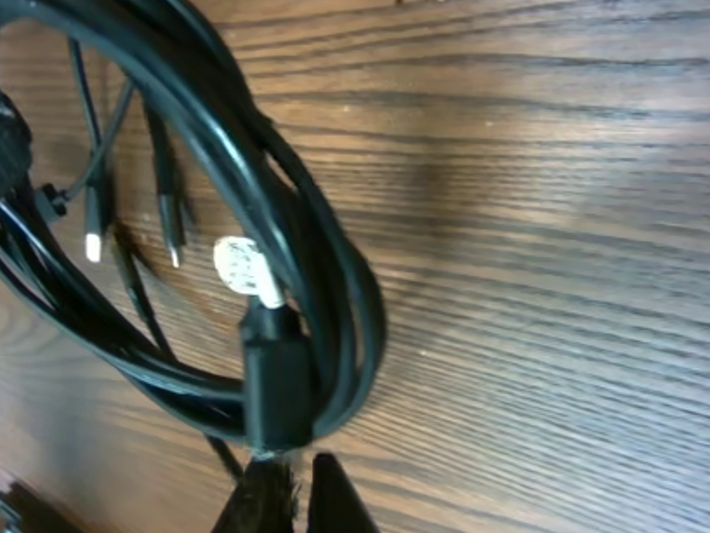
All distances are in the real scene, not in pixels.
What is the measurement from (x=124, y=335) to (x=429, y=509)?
124mm

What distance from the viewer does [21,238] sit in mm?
142

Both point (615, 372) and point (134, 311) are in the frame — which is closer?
point (615, 372)

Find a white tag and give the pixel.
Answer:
(247,266)

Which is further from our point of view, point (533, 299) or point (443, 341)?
point (443, 341)

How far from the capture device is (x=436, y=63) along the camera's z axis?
141 mm

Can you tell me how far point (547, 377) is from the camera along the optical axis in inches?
6.14

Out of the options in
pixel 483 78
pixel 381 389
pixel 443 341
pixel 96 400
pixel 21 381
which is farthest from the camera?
pixel 21 381

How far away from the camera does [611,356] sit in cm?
14.4

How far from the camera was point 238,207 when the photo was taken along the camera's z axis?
0.293ft

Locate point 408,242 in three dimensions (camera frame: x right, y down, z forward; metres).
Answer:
(0.015, -0.007, 0.164)

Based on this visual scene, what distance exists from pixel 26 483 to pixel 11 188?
45.7cm

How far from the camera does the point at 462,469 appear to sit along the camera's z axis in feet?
0.607

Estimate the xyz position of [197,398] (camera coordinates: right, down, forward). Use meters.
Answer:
(-0.039, 0.033, 0.137)

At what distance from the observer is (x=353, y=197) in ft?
0.554

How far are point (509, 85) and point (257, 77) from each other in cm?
7.8

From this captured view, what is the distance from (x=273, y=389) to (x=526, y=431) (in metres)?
0.098

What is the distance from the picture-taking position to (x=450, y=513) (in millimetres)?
196
